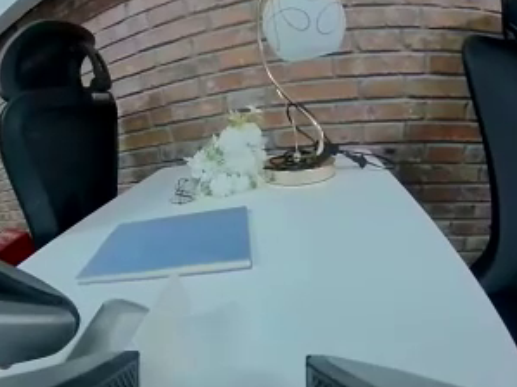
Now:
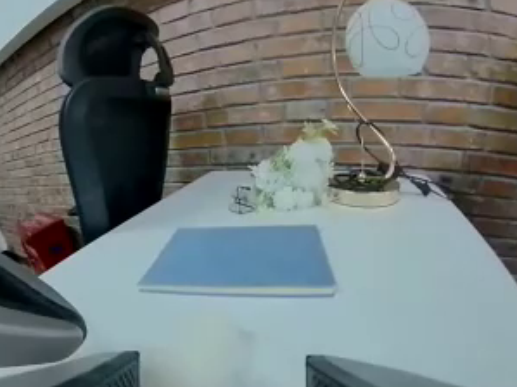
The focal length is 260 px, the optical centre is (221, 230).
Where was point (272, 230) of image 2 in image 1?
[204, 215]
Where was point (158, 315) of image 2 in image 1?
[92, 303]
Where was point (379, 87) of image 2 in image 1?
[314, 69]
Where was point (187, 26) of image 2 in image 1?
[125, 30]
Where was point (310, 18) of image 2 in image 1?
[241, 9]
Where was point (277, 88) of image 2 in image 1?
[215, 81]
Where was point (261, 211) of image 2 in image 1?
[200, 200]
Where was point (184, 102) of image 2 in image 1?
[129, 104]
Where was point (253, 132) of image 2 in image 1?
[197, 126]
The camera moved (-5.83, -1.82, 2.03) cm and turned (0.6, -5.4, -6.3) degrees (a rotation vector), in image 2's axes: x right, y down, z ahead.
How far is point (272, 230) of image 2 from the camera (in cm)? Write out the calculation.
Match in image 1: (204, 215)
Lens distortion: small
Corrected for the turn = (204, 215) rotated by (-0.6, 5.4, 6.3) degrees = (230, 217)
Shift in x = 230 − 272 = -42 px
Pixels from centre = 230 − 221 = 9 px
Depth = (focal length × move right − pixels from centre × move ahead) / shift = (260 × (-5.83) − 9 × 2.03) / (-42) = (-1515.8 − 18.27) / (-42) = -1534.07 / (-42) = 36.5 cm
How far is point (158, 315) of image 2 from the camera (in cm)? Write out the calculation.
Match in image 1: (92, 303)
Lens distortion: too large to triangulate
Depth ≈ 25.1 cm
